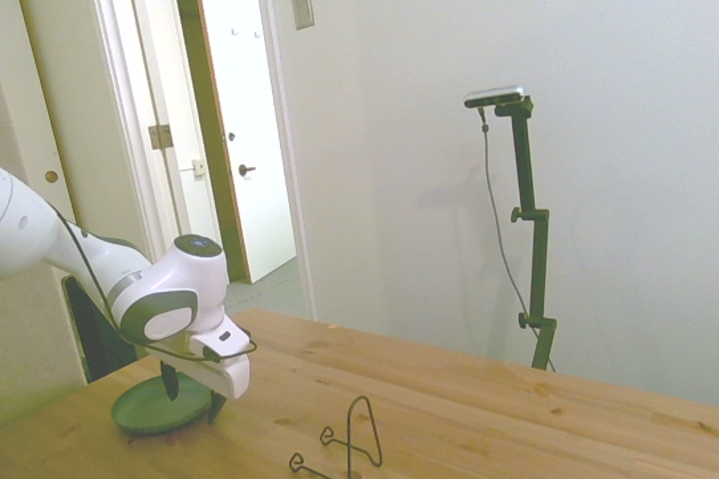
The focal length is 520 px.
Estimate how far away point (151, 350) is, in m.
0.88
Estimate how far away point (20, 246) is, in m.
0.51
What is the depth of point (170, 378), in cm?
90.1
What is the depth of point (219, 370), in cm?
81.8
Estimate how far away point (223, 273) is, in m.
0.76
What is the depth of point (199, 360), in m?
0.83
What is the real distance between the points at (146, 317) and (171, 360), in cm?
21.1
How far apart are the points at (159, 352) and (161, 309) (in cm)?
21.8
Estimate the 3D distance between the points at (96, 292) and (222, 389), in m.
0.25
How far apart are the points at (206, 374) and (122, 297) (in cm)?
21.8
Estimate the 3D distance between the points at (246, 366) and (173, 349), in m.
0.13
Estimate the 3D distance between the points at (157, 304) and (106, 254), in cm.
12.3
